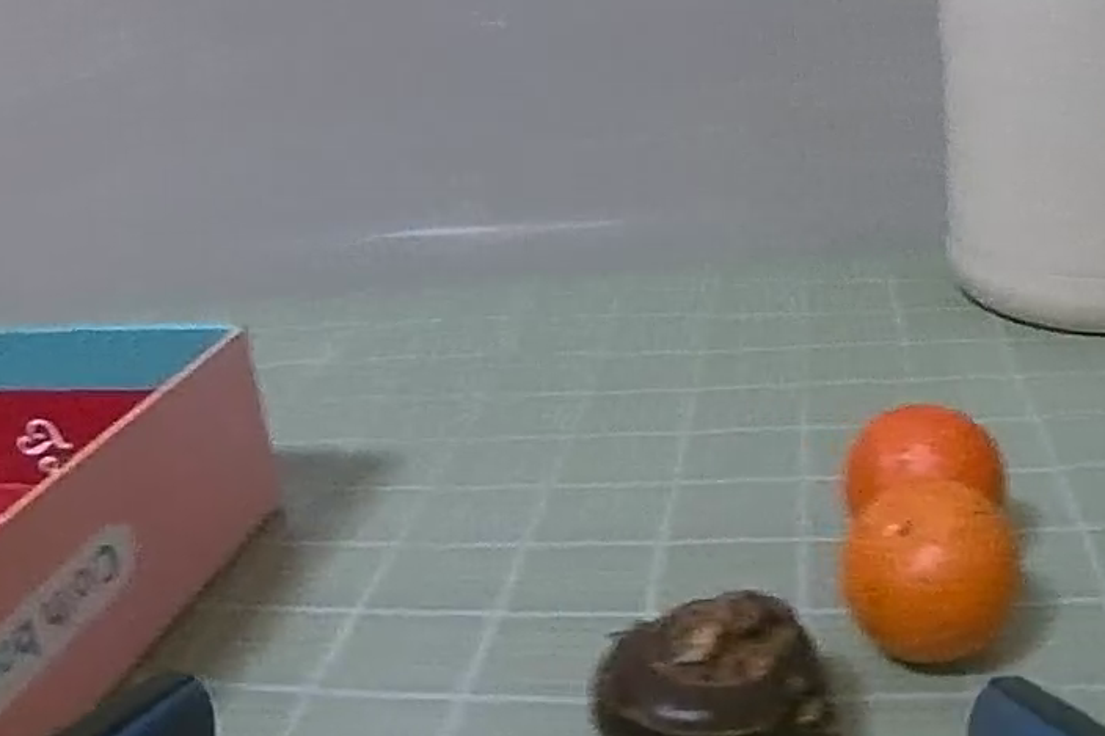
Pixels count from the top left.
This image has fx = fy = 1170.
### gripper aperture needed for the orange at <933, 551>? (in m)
Maybe 0.039 m.

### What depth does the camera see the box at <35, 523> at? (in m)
Approximately 0.241 m.

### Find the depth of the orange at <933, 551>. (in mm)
Maybe 238 mm.

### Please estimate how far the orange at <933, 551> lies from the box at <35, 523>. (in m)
Best guess: 0.196 m.

